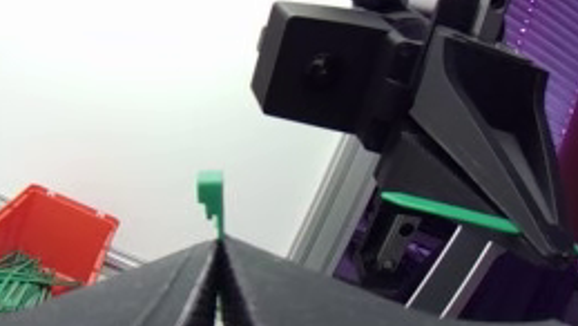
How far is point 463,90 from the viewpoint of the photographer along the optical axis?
0.505 feet

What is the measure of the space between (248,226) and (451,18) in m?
0.686

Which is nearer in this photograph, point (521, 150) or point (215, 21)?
point (521, 150)

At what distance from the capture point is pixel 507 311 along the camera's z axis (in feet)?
3.419

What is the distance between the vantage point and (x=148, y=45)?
757 millimetres

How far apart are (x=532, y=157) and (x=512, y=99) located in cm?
2.5

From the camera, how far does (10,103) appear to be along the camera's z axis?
2.433ft

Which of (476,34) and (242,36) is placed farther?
(242,36)

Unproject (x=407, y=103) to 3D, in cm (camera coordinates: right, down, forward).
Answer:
(4.5, -2.2, 18.9)

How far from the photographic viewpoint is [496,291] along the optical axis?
1026mm

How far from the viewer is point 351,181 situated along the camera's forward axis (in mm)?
809

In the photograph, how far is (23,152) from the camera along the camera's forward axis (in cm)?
76.0

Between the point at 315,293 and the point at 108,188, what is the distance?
0.781m

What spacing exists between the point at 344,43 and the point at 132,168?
657 mm

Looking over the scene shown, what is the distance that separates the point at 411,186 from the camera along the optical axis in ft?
0.554

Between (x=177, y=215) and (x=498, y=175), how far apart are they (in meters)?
0.725

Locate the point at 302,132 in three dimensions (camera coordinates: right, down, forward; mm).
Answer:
(22, -48, 817)

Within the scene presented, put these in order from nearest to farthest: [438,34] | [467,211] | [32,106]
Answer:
[467,211]
[438,34]
[32,106]

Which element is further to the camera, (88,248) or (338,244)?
(338,244)

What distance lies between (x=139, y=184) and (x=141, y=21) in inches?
10.35

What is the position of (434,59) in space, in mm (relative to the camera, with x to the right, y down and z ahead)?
(49, -33, 162)

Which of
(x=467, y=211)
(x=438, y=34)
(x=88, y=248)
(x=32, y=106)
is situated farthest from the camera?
(x=32, y=106)

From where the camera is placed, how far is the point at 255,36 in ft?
2.553
